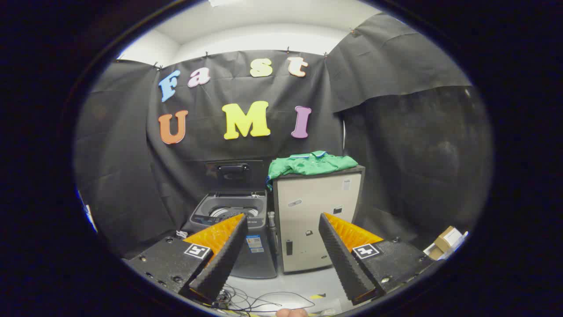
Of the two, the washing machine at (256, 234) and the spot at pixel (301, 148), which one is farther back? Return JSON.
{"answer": "spot at pixel (301, 148)"}
